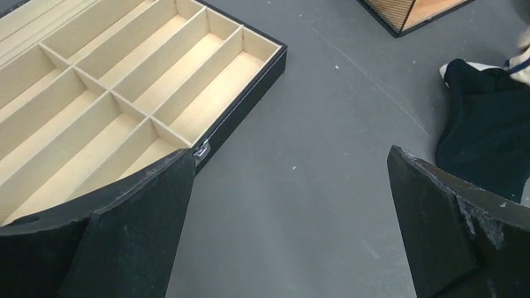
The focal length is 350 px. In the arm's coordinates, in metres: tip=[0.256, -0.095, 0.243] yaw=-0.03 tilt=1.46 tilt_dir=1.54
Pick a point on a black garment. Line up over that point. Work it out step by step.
Black garment: pixel (501, 128)
Spot straight below the gripper: (275, 260)
Offset right in the picture ≈ 0.259 m
Offset up in the picture ≈ 0.143 m
Picture right, in the arm's axes = (cos(yaw), sin(yaw)) = (cos(-0.03), sin(-0.03)) = (1.000, -0.030)
Picture up, in the arm's axes = (-sin(yaw), cos(yaw)) = (0.030, 1.000)
Move = offset right * picture right + offset up * picture up = 0.259 * (1.000, -0.030) + 0.143 * (0.030, 1.000) = (0.263, 0.135) m
New position = tip + move = (0.256, -0.095) + (0.263, 0.135) = (0.519, 0.040) m
Length of the move = sqrt(0.263^2 + 0.135^2) = 0.296 m
Lined up already (within 0.02 m)? 0.296 >= 0.02, so no
